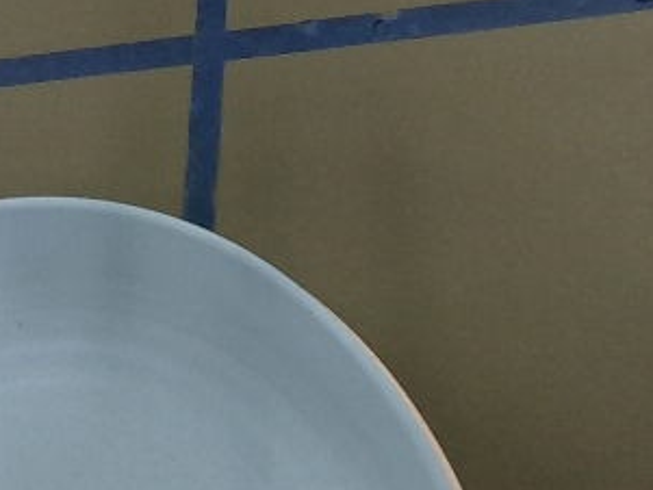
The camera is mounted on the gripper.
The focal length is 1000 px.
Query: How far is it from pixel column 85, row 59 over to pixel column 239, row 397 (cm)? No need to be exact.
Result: 13 cm
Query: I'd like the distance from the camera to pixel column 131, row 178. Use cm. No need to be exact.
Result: 30 cm
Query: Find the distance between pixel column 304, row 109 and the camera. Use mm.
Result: 287 mm
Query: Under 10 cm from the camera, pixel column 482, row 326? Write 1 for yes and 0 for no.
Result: 0
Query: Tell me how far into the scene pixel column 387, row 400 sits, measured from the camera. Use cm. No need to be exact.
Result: 20 cm
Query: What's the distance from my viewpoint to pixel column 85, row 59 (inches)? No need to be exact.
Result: 12 in
